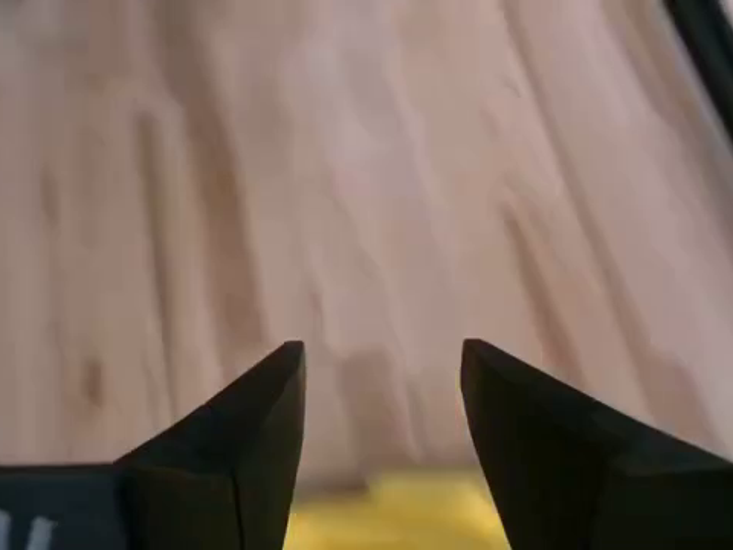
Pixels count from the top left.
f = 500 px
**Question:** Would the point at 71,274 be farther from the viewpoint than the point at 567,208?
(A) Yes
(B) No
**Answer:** (A) Yes

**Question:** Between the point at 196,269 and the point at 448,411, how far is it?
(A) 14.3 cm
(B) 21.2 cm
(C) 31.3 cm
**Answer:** (B) 21.2 cm

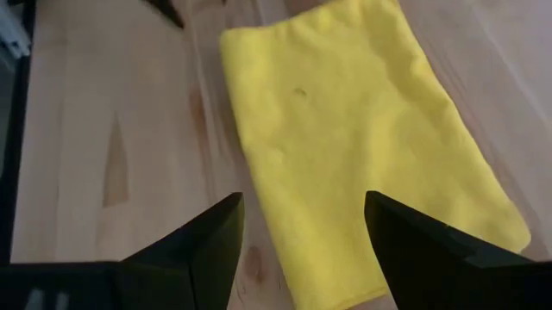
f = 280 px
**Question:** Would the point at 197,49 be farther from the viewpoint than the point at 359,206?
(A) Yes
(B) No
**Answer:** (A) Yes

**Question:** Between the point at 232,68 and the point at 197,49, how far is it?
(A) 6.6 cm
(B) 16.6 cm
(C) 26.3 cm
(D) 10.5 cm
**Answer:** (A) 6.6 cm

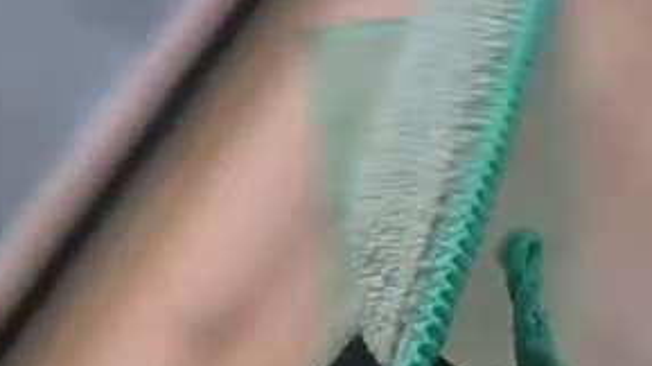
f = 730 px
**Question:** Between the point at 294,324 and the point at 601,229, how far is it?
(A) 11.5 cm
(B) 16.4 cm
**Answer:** (B) 16.4 cm

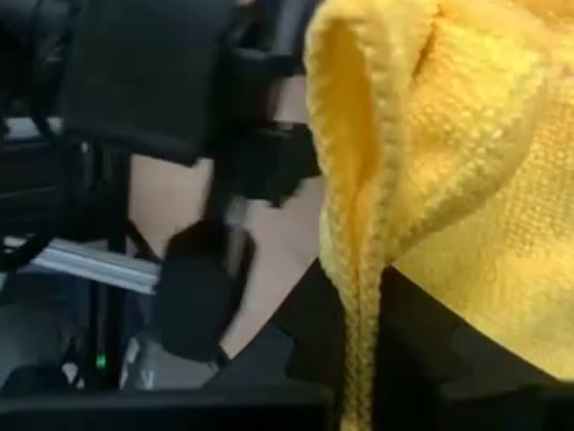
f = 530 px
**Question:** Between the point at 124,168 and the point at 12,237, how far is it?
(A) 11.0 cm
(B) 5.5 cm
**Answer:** (A) 11.0 cm

